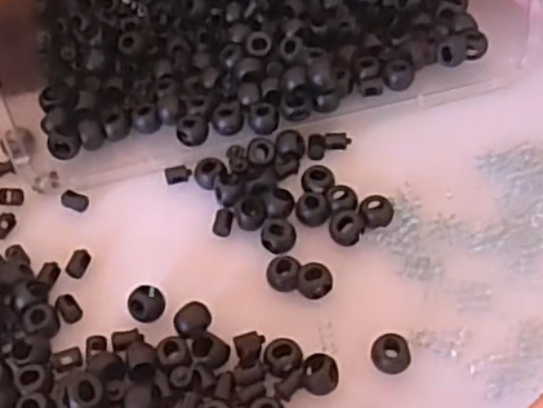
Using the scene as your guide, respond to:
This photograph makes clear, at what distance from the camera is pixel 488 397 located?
0.315 m

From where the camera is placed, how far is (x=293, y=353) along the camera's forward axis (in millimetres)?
331

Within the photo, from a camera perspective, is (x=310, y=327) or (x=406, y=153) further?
(x=406, y=153)

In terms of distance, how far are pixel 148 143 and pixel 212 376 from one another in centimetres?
15.1

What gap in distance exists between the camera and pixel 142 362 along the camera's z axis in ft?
1.096

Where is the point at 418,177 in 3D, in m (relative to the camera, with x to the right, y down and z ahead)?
(0.077, -0.014, 0.391)

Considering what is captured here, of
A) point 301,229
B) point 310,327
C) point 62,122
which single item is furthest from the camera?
point 62,122

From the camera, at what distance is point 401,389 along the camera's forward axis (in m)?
0.325

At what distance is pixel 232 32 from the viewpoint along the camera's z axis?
1.459 ft

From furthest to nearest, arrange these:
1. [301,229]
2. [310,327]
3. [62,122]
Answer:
[62,122] > [301,229] > [310,327]

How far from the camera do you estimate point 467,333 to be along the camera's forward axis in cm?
33.5

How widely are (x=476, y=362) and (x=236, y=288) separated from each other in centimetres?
11.7

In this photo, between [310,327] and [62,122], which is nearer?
[310,327]

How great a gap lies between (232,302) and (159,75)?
0.516 ft

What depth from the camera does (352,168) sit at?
0.400m

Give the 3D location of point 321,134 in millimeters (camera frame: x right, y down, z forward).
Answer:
(28, -38, 413)

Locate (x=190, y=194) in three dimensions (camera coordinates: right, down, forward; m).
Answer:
(-0.044, -0.005, 0.401)

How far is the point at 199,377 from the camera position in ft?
1.081

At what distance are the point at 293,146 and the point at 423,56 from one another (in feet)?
0.315

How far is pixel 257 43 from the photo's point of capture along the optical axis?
42.7 cm

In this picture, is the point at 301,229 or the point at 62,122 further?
the point at 62,122

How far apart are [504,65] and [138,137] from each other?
214mm

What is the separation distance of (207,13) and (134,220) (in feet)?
0.464
